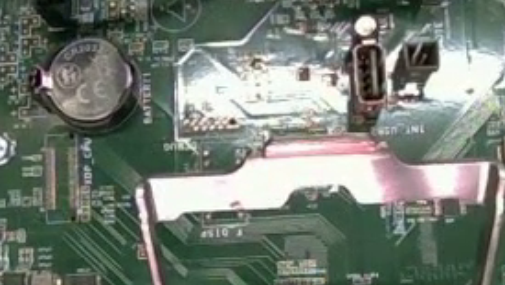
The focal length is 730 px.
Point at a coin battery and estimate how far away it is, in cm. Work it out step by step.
Pixel: (87, 81)
Edges: (58, 52), (123, 122)
Apparent size = sqrt((123 - 58)**2 + (122 - 52)**2) = 96 px
Physical size ~ 2.3 cm
Distance from the camera = focal length * physical size / apparent size = 730 * 2.3 / 96 = 17.5 cm
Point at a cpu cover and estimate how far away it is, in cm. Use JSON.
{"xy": [314, 182], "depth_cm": 12.1}
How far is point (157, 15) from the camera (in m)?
0.18
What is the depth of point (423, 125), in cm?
17.3
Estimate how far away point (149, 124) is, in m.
0.17
